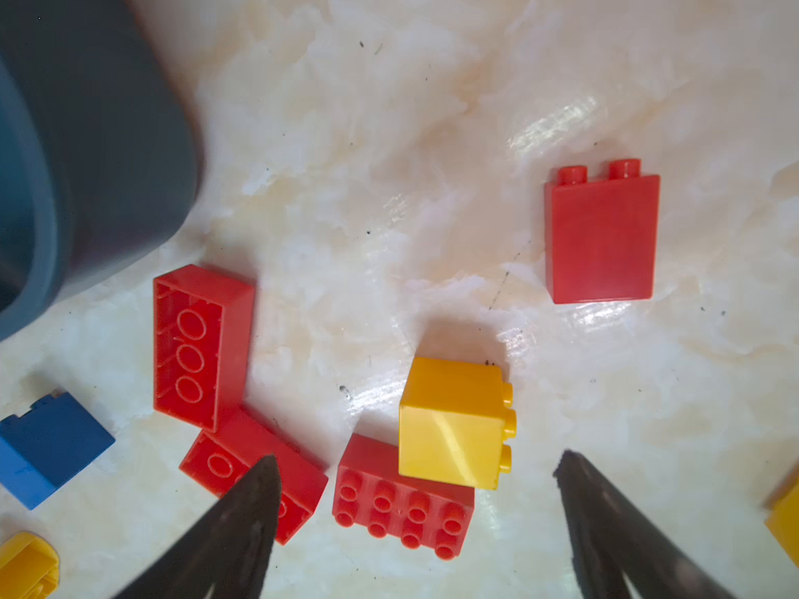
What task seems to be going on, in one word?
Sorting
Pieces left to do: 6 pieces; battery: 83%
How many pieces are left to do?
6 pieces
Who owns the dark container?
Can't tell from the photo.
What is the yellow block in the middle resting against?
It is resting against a red brick with studs.
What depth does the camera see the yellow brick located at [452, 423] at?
The distance from the camera to the yellow brick located at [452, 423] is 12.5 centimeters.
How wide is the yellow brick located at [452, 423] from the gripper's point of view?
The true width of the yellow brick located at [452, 423] is 4.3 centimeters.
